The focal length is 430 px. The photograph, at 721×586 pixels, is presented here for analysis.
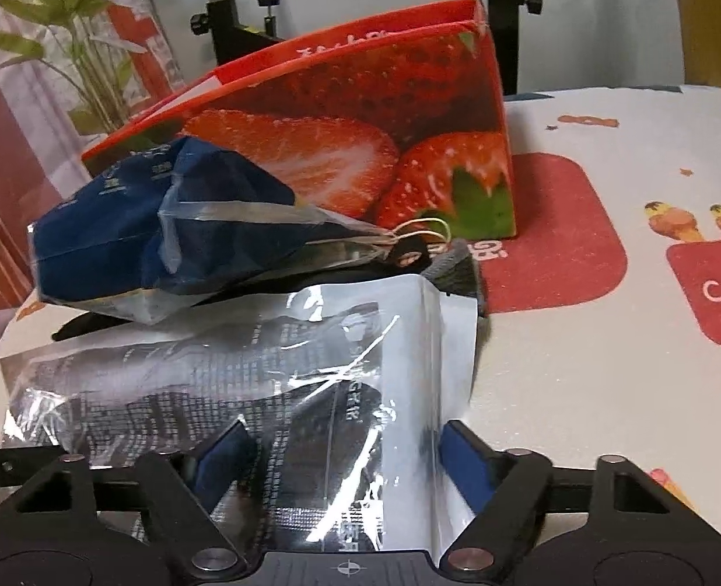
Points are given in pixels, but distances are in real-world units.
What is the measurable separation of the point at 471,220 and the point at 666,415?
15.3 cm

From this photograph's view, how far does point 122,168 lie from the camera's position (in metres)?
0.17

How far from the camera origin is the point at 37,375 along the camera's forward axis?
0.20 metres

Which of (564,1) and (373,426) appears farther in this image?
(564,1)

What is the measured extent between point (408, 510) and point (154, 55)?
882 mm

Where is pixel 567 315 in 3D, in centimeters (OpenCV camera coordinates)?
(10.0, 0.9, 19.2)

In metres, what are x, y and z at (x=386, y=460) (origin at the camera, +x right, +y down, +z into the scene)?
(0.008, 0.051, 0.127)

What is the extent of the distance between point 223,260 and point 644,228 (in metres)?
0.23

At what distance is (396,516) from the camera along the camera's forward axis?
4.59 inches

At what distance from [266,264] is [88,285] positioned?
0.09m

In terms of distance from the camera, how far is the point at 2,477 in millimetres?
128

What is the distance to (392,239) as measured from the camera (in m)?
0.24

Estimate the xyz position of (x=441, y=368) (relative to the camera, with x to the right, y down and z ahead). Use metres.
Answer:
(0.028, 0.026, 0.149)

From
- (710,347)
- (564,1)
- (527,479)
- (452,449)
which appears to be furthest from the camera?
(564,1)

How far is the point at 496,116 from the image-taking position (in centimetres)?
20.0

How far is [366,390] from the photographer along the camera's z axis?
14.2 centimetres

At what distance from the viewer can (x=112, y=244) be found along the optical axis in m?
0.18

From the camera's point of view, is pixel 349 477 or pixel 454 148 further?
pixel 454 148

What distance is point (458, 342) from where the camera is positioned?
0.512 feet

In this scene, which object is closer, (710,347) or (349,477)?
(349,477)

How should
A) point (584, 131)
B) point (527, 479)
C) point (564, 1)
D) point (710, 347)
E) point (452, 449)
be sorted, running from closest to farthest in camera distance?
point (527, 479) → point (452, 449) → point (710, 347) → point (584, 131) → point (564, 1)

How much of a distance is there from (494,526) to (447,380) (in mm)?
90
